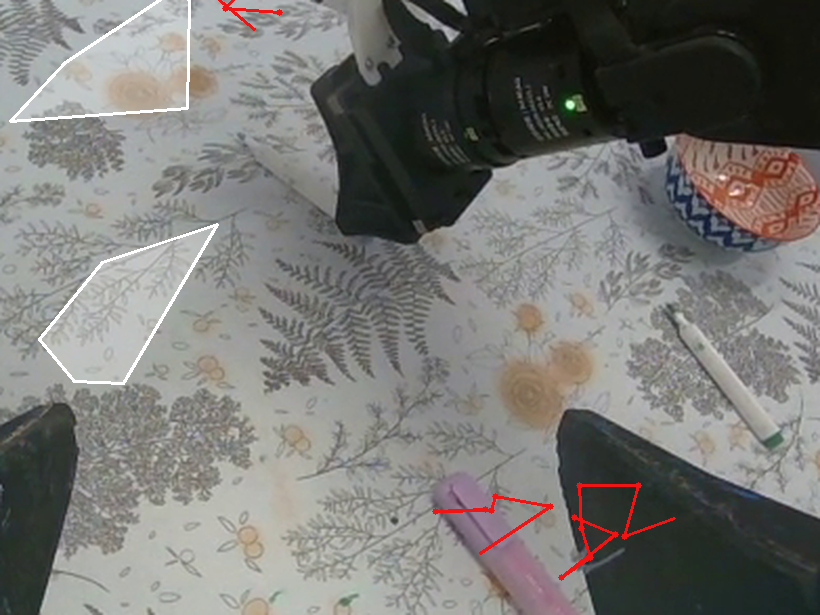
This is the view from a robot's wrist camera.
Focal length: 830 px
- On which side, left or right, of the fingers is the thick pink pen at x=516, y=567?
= right
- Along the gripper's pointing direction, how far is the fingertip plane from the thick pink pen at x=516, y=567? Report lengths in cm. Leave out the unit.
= 9.4
